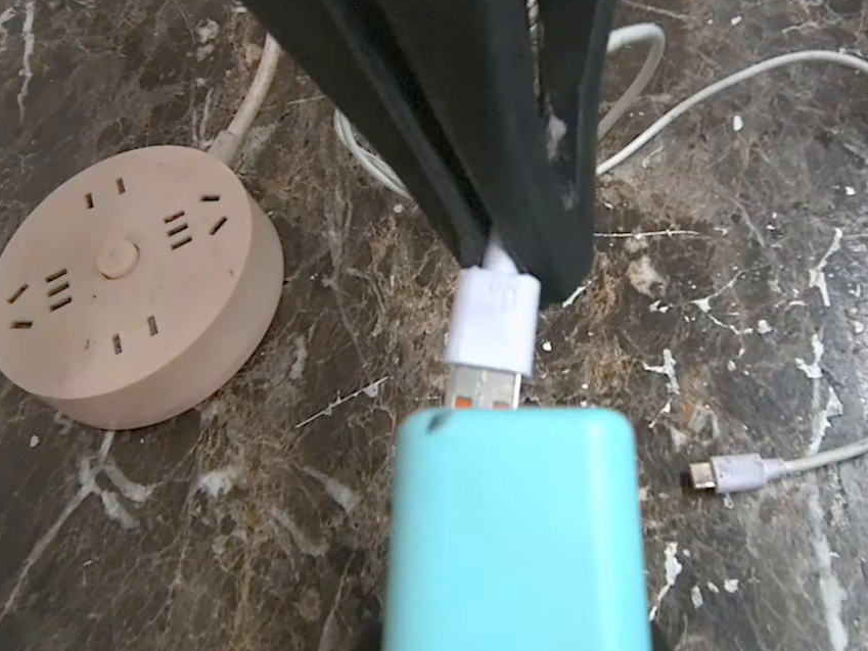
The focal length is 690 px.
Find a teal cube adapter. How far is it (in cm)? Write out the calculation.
Position in the image: (517, 585)
Edges: (383, 623), (649, 623)
Size in pixels = 649 - 383 = 266 px
Real size ≈ 2.6 cm
Depth = focal length * real size / size in pixels = 690 * 2.6 / 266 = 6.7 cm
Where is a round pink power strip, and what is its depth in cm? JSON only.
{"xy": [134, 283], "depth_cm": 24.5}
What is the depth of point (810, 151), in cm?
27.0
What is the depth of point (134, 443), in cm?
24.7
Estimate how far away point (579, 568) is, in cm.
6.7
